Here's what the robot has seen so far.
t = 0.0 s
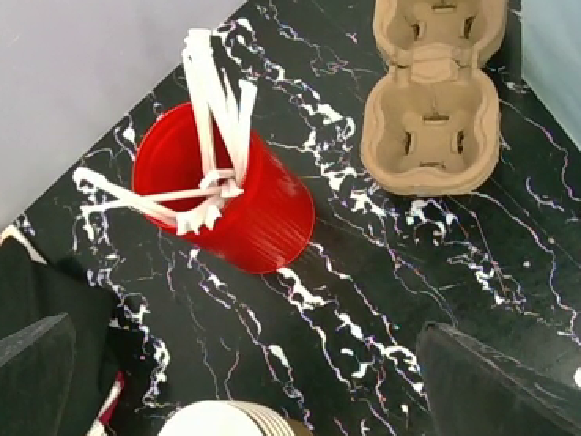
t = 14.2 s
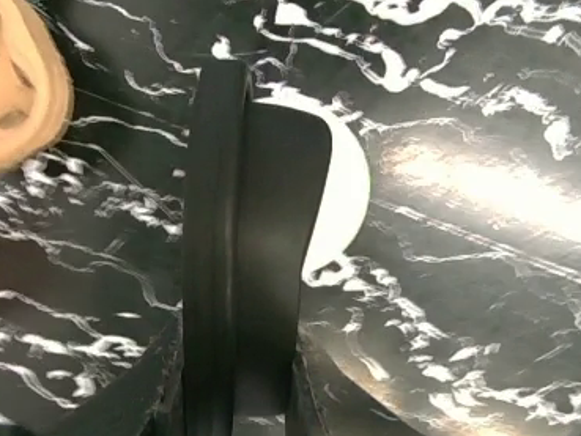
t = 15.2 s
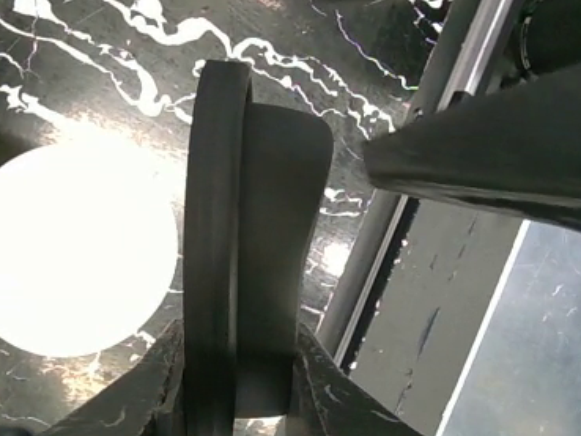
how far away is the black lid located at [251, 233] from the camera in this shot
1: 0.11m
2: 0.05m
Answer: 1
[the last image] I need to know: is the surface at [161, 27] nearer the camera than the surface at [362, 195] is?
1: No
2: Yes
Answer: 2
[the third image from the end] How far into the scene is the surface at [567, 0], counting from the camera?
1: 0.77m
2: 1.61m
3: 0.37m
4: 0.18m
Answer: 3
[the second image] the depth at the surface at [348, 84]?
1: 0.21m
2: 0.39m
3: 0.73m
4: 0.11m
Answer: 2
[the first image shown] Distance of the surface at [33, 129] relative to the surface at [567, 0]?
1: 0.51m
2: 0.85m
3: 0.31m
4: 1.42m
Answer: 1
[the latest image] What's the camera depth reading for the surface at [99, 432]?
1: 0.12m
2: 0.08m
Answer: 2
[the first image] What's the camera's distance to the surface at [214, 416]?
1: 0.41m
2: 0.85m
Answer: 1
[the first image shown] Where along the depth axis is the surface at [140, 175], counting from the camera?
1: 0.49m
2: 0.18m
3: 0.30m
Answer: 1
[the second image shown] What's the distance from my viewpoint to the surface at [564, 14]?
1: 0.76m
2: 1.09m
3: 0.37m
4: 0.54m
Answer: 3
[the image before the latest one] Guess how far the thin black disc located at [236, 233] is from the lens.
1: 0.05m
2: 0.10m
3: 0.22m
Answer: 2
